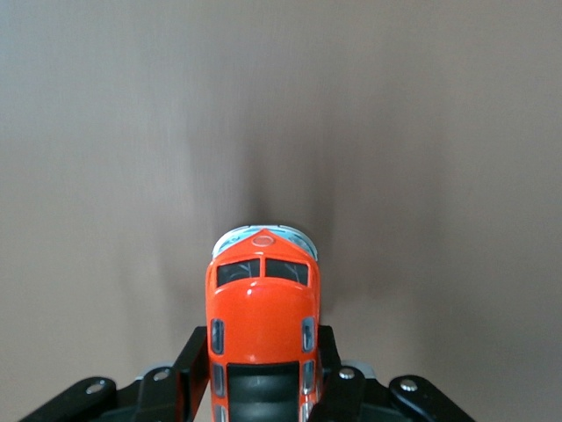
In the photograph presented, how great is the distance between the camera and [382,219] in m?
0.178

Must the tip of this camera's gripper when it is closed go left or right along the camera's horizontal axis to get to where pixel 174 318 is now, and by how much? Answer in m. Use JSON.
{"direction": "left", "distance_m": 0.048}

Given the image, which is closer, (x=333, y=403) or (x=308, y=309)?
(x=333, y=403)

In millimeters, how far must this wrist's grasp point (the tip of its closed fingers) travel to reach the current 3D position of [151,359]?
66

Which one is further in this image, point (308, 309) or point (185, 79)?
point (185, 79)

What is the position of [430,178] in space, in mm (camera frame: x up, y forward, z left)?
(19, 176, -76)

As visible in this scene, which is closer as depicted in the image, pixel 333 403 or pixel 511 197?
pixel 333 403

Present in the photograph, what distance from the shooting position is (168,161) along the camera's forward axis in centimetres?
16.8

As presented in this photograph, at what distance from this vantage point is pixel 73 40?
0.157 metres

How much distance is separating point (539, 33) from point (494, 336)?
0.160m

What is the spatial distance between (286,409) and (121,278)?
0.348 ft

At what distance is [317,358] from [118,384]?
120 mm

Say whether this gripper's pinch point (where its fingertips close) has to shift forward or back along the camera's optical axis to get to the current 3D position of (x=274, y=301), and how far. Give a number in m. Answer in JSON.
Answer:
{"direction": "back", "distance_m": 0.040}

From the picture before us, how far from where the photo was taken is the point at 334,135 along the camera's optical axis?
17.0 centimetres

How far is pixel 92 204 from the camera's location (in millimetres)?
169

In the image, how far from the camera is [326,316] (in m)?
0.184

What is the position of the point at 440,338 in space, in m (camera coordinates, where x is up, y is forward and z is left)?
(-0.070, 0.190, -0.088)

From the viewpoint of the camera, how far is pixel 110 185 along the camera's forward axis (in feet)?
0.551

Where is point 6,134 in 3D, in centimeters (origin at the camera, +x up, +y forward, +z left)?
(3.8, 16.2, 13.3)

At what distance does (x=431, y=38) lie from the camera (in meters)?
0.166

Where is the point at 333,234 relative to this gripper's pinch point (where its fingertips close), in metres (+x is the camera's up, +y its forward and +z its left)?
(0.052, 0.013, -0.036)

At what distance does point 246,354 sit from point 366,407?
4.5 cm

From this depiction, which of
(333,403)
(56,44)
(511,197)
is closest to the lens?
(333,403)

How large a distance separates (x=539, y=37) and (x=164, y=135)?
0.630 feet

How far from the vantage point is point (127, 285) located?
0.176m

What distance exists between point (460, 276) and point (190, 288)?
145mm

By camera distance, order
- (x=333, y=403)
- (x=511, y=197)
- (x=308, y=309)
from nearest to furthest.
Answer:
(x=333, y=403)
(x=308, y=309)
(x=511, y=197)
